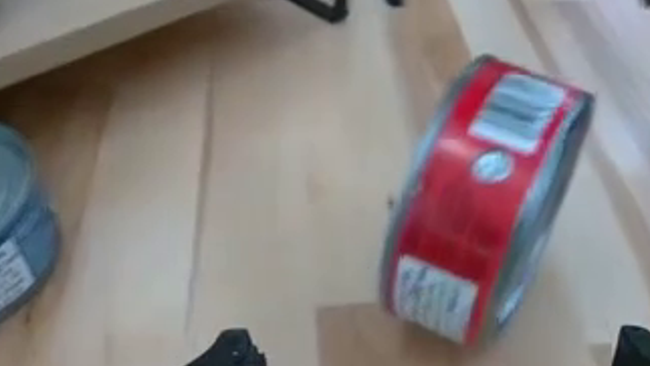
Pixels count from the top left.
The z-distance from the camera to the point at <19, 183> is 9.1 inches.
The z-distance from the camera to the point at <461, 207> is 6.4 inches.
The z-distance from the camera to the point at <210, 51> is 13.9 inches.
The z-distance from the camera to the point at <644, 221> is 9.9 inches.
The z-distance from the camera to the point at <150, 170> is 11.2 inches.
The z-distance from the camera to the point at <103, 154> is 11.5 inches.
